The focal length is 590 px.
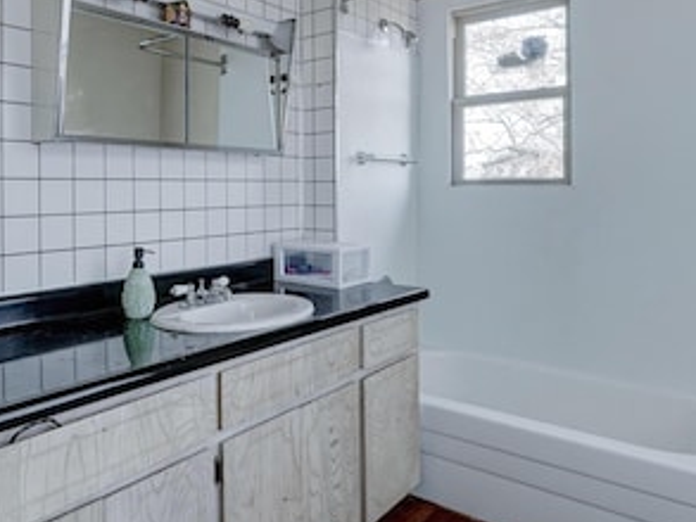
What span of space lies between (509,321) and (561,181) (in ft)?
2.18

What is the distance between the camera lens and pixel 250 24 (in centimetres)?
206

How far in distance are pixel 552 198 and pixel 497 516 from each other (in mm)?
1269

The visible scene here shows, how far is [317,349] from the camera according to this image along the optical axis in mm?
1717

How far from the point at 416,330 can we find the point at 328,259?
1.33 feet

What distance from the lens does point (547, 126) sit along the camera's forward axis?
8.71 ft

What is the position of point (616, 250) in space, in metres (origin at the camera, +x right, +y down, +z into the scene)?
(1.07, -0.07, 2.53)

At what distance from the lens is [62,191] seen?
1610 mm

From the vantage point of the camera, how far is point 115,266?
1782mm

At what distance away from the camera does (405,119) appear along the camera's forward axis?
282 centimetres

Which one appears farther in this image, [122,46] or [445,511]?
[445,511]

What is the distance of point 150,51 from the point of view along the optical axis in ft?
5.68

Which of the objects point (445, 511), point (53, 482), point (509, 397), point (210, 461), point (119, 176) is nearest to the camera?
point (53, 482)

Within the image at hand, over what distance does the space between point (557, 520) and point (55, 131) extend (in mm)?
1934

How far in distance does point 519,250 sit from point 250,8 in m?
1.56

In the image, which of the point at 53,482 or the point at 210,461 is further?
the point at 210,461

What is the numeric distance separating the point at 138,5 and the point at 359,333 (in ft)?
4.04

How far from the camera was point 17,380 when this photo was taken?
1.12 m

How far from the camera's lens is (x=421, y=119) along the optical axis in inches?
114

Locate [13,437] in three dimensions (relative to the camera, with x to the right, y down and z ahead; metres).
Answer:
(-0.58, 0.30, 1.01)

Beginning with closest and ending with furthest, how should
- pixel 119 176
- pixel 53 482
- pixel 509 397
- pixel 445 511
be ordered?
1. pixel 53 482
2. pixel 119 176
3. pixel 445 511
4. pixel 509 397

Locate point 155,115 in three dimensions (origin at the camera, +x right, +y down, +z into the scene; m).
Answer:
(-0.62, -0.47, 1.78)

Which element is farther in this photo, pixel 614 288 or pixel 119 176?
pixel 614 288
